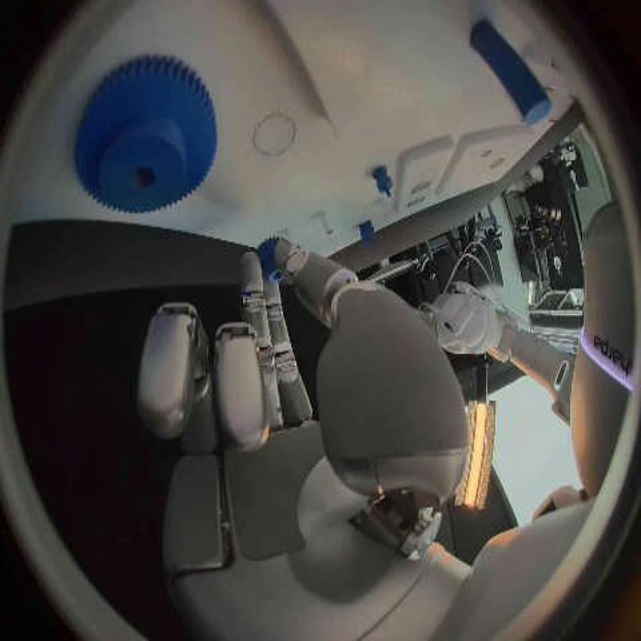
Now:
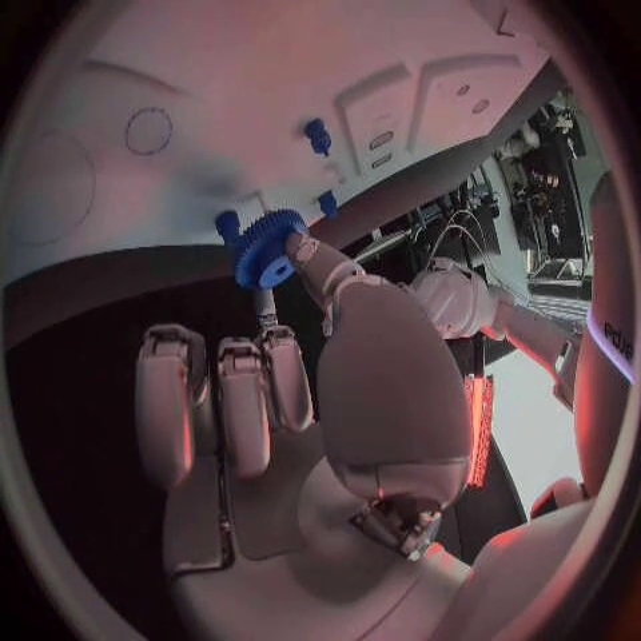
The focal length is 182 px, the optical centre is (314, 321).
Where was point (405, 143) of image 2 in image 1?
[435, 189]
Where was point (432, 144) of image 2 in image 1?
[455, 190]
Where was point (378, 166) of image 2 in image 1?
[412, 205]
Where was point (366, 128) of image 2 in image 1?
[414, 178]
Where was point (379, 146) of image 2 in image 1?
[419, 191]
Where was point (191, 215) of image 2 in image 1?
[265, 220]
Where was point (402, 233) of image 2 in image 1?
[410, 261]
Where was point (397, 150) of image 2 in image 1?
[429, 194]
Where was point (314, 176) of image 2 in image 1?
[364, 208]
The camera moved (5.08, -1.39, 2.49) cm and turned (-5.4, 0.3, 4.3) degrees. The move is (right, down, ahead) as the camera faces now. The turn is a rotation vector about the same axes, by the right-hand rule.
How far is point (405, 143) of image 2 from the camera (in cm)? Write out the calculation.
Match in image 1: (435, 189)
Lens distortion: too large to triangulate
Estimated depth: about 14.6 cm
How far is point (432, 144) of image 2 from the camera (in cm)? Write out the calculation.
Match in image 1: (455, 190)
Lens distortion: too large to triangulate
Estimated depth: about 15.6 cm
